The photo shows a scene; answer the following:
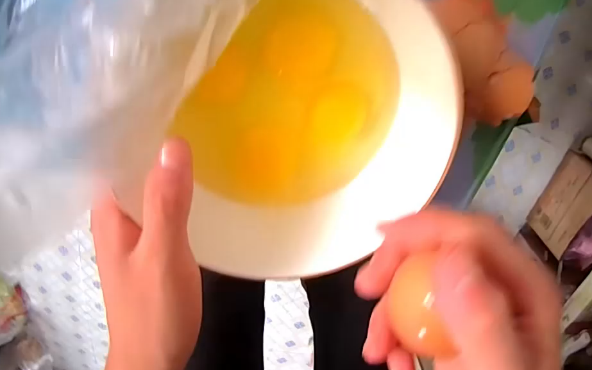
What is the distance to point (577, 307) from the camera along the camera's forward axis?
2.191 ft

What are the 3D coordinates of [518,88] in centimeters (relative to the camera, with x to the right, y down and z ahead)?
(11.6, -5.2, 18.0)

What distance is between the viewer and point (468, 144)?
24.7 cm

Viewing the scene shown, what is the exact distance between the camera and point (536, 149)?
2.740ft

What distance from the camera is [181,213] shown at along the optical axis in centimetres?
16.0

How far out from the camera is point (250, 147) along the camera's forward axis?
203 mm

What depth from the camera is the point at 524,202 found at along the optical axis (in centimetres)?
90.8

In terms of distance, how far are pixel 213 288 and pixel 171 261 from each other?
0.225 m

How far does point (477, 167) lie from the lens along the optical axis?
255 mm

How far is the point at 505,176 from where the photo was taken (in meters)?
0.866

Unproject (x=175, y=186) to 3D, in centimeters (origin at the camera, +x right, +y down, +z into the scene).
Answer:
(-5.0, 0.1, 15.9)

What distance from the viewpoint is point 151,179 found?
0.160 metres

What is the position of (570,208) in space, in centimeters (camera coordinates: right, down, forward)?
(66.4, 5.5, 79.3)
